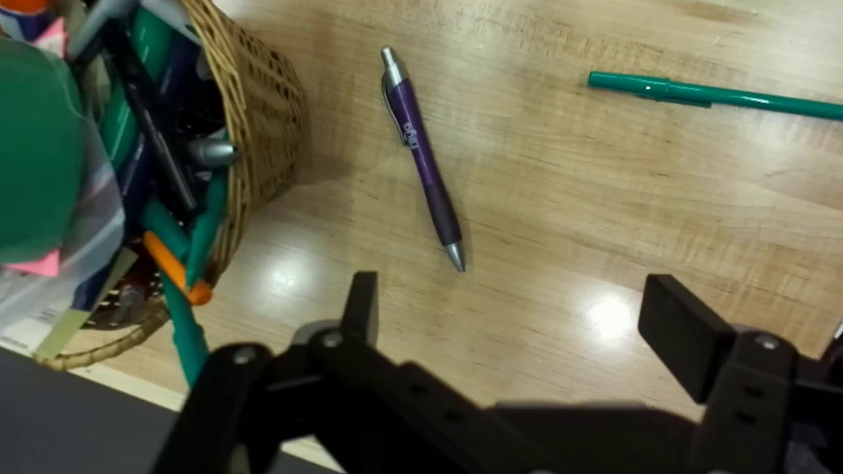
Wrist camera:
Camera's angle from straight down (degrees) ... 18
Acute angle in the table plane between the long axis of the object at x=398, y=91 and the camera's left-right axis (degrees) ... 70
